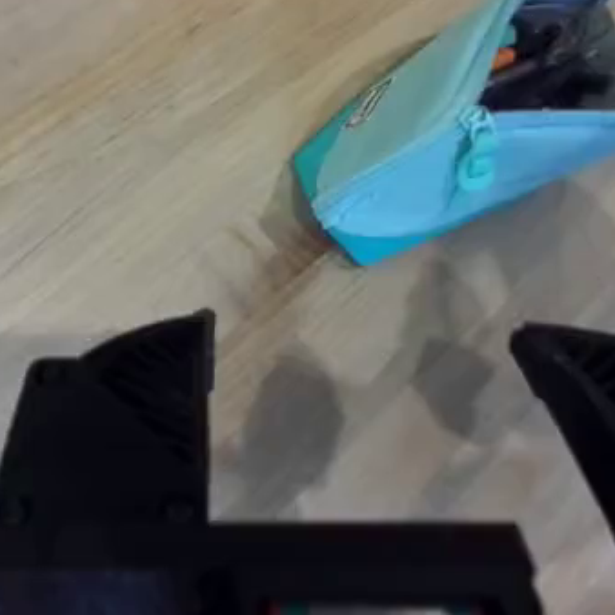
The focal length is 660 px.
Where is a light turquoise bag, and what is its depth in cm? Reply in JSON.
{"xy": [417, 159], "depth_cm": 31.9}
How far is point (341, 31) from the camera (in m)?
0.410
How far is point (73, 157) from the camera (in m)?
0.344
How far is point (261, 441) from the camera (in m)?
0.348
